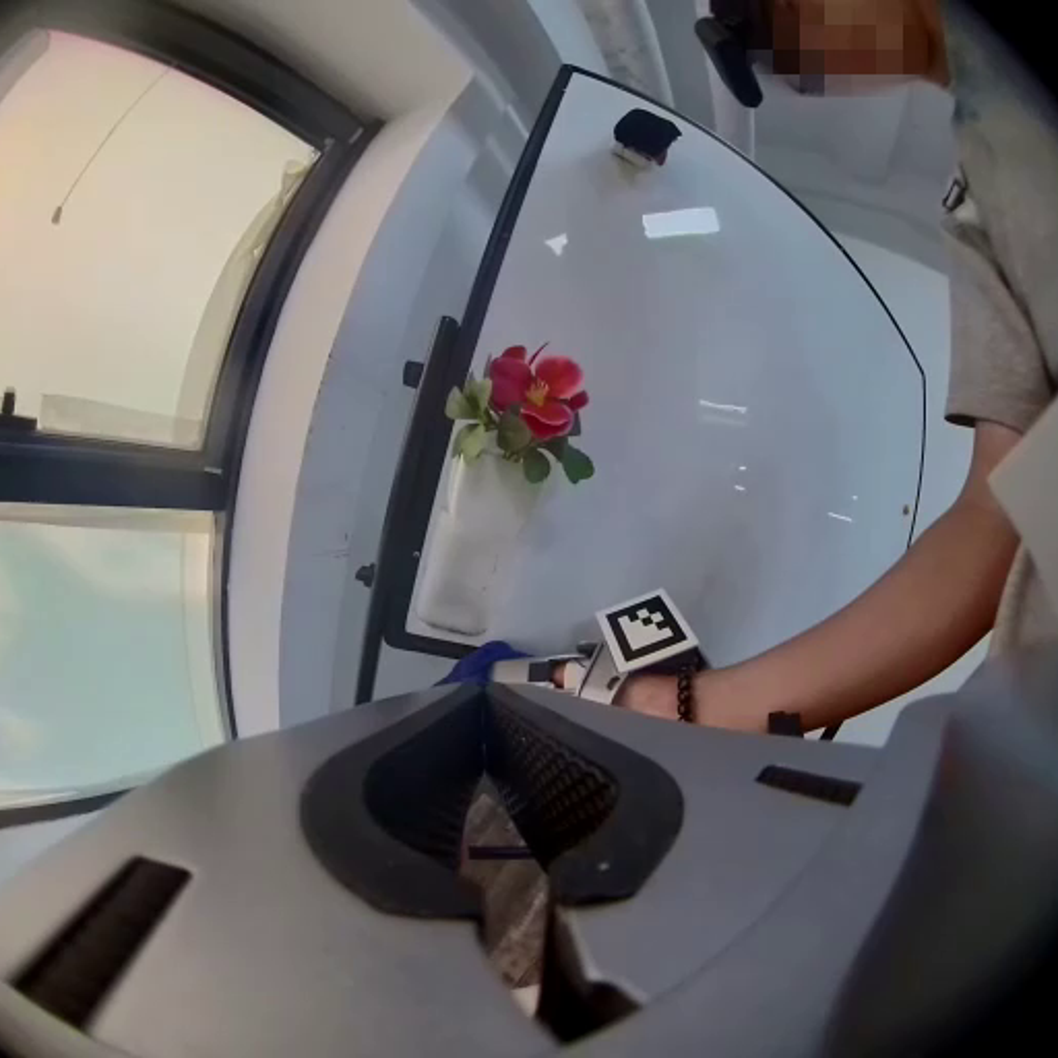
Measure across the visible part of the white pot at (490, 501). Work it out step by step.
Physical size ≈ 6.5 cm
Edge pixels: (434, 527), (511, 557)
Size in pixels = √((511 − 434)² + (557 − 527)²) = 83 px
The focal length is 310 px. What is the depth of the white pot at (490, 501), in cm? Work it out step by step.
Distance = focal length × physical size ÷ size in pixels = 310 × 6.5 ÷ 83 = 24.3 cm
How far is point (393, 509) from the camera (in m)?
0.278
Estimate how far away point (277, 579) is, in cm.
38.8
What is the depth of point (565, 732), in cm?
7.0
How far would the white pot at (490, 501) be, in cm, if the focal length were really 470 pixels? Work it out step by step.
Distance = focal length × physical size ÷ size in pixels = 470 × 6.5 ÷ 83 = 36.8 cm
